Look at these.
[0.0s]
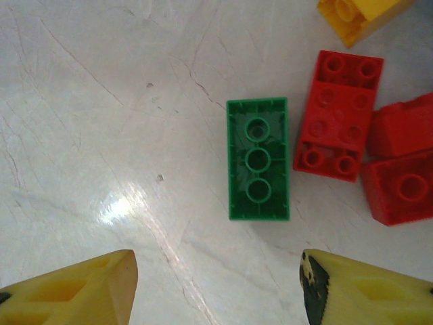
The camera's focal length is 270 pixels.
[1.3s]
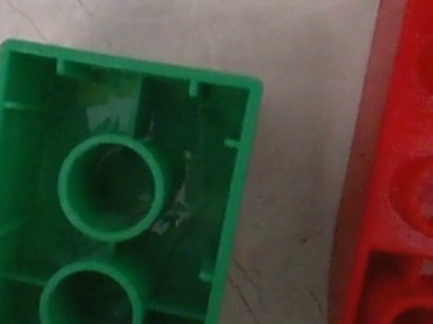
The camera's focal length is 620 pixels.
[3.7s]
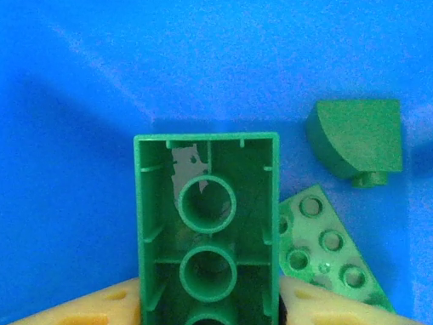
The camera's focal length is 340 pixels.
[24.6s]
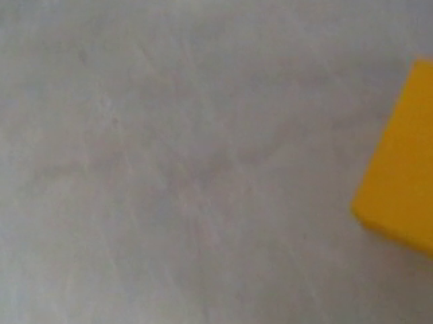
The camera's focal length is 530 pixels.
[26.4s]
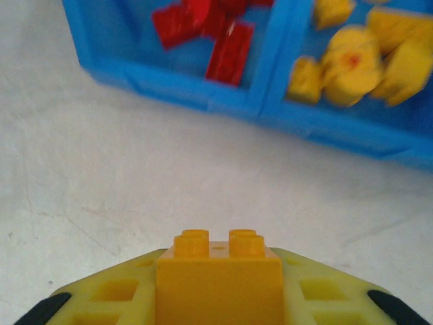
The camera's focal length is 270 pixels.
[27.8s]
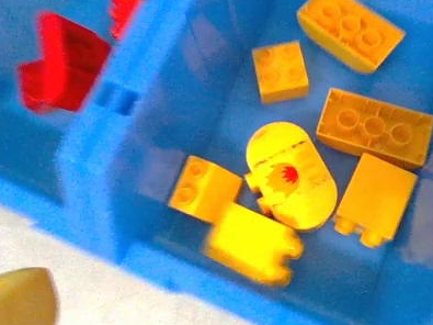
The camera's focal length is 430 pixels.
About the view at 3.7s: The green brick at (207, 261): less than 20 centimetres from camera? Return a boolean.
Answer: True
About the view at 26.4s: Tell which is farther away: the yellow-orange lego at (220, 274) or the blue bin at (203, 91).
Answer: blue bin
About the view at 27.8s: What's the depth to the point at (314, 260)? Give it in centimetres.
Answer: 25.6
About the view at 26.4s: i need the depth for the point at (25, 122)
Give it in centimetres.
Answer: 26.8
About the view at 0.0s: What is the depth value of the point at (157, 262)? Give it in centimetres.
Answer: 17.4
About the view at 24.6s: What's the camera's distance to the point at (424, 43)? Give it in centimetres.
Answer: 14.6
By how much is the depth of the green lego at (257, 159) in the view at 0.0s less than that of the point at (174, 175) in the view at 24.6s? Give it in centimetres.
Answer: 2.2
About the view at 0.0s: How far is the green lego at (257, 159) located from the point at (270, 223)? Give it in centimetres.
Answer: 4.3
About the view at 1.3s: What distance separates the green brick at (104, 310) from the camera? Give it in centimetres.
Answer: 8.9
